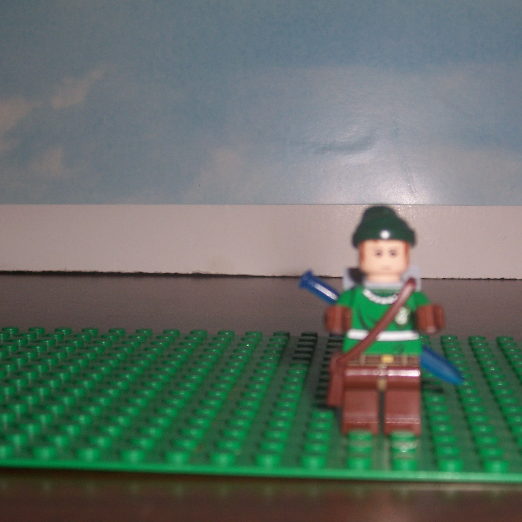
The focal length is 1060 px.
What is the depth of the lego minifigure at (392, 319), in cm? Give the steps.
Edge pixels: (381, 205), (376, 434)
True size ≈ 4.5 cm
Size in pixels = √((381 − 376)² + (434 − 205)²) = 229 px
Depth = focal length × true size ÷ size in pixels = 1060 × 4.5 ÷ 229 = 20.8 cm
